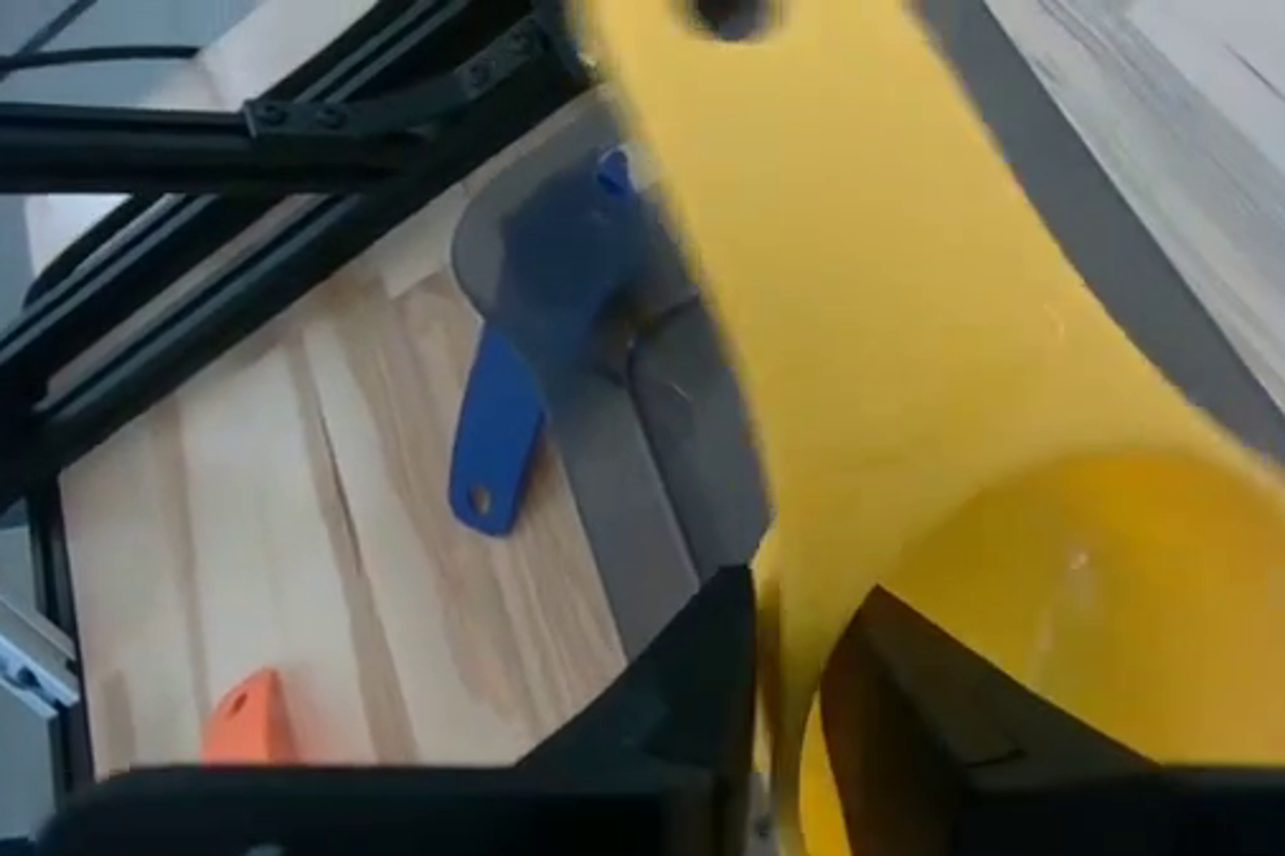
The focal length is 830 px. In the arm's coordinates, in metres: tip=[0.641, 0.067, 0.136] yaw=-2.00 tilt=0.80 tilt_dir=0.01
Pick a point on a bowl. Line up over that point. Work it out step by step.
Bowl: pixel (780, 598)
Where the gripper would land: (789, 595)
Gap right in the image ≈ 0.004 m
Gap up in the image ≈ -0.004 m
Image right, in the arm's axes = (cos(yaw), sin(yaw)) = (cos(-2.00), sin(-2.00)) = (-0.416, -0.909)
Image up, in the arm's axes = (-sin(yaw), cos(yaw)) = (0.909, -0.416)
Move = gap right · image right + gap up · image up = 0.004 · (-0.416, -0.909) + (-0.004) · (0.909, -0.416) = (-0.005, -0.002) m
Target = tip + move = (0.641, 0.067) + (-0.005, -0.002) = (0.636, 0.065) m
Distance to move = √((-0.005)² + (-0.002)²) = 0.005 m
Already lined up (within 0.02 m)? 0.005 < 0.02, so yes
